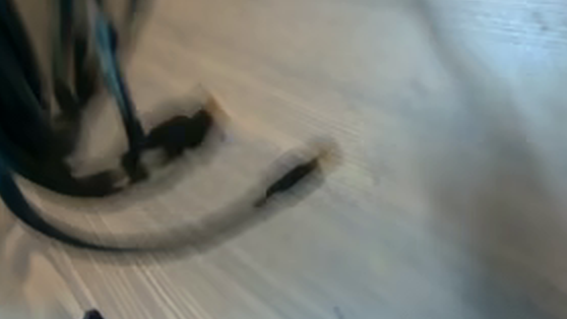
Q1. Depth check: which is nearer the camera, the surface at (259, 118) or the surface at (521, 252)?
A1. surface at (521, 252)

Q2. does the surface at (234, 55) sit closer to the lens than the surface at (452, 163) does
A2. No.

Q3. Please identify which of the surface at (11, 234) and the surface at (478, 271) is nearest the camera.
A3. surface at (478, 271)

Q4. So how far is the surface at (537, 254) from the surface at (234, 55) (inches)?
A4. 10.2

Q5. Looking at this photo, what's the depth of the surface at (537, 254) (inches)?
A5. 10.8

